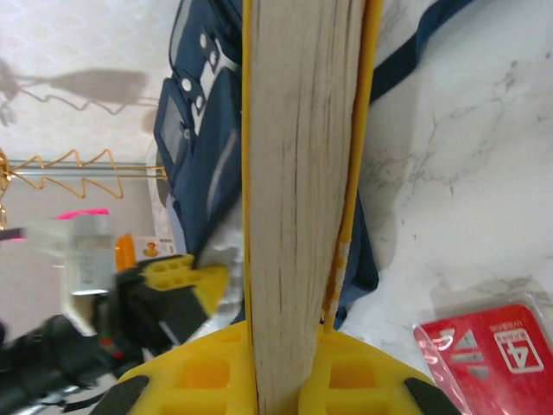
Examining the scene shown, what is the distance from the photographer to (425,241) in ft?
0.81

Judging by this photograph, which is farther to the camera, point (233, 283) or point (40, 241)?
point (233, 283)

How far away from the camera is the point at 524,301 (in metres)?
0.20

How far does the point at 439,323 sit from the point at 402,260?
2.04 inches

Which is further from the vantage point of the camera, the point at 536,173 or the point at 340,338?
the point at 536,173

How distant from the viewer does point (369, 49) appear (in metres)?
0.05

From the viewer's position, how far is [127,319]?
0.793 ft

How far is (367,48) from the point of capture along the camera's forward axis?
0.05 m

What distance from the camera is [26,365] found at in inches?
9.17

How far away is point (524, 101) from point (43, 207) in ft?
3.17

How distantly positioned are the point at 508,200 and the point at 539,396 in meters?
0.11

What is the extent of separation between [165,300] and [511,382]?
0.23m

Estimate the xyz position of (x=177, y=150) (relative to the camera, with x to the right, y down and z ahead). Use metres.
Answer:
(-0.146, -0.089, 0.501)

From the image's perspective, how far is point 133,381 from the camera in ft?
0.20

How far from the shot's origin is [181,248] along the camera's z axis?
0.59 meters

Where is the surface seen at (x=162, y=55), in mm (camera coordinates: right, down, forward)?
(-199, -270, 589)

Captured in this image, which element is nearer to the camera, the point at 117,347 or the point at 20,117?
the point at 117,347

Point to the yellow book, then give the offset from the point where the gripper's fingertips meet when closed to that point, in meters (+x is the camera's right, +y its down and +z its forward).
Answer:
(298,173), offset (0.003, -0.042, -0.040)
